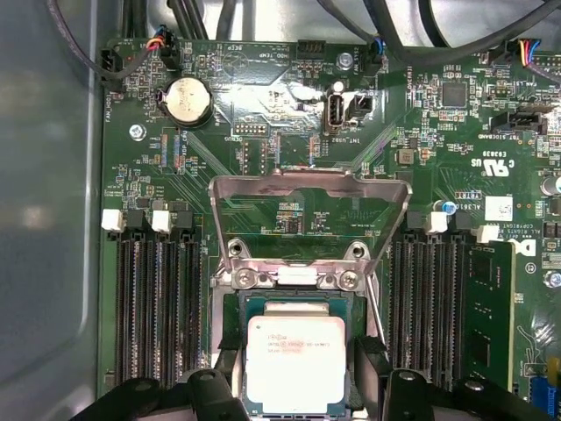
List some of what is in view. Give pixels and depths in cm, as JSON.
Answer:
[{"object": "cpu", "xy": [295, 363], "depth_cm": 15.2}, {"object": "motherboard", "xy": [264, 115], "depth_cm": 16.1}, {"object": "green memory stick", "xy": [491, 307], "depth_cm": 13.9}]

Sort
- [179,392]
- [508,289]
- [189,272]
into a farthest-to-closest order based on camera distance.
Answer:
[189,272] > [508,289] > [179,392]

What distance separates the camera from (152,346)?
0.16 meters

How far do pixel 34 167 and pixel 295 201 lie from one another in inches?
4.03

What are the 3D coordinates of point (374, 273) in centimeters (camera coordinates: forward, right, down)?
(16.1, 4.4, 2.7)

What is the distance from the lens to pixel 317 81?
162 mm

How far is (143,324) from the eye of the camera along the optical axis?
158 mm

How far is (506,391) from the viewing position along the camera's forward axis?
0.10 metres

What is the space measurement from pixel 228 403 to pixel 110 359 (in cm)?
9.5

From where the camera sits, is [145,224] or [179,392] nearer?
[179,392]

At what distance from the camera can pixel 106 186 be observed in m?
0.16

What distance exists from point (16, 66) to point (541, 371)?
0.809 ft

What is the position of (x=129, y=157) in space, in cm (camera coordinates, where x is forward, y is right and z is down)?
(16.0, -6.9, -2.7)

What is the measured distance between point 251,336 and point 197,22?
153mm

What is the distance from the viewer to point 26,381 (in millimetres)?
118

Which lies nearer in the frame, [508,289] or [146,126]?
[508,289]

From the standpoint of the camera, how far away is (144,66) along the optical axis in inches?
6.32

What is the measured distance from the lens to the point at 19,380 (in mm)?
115
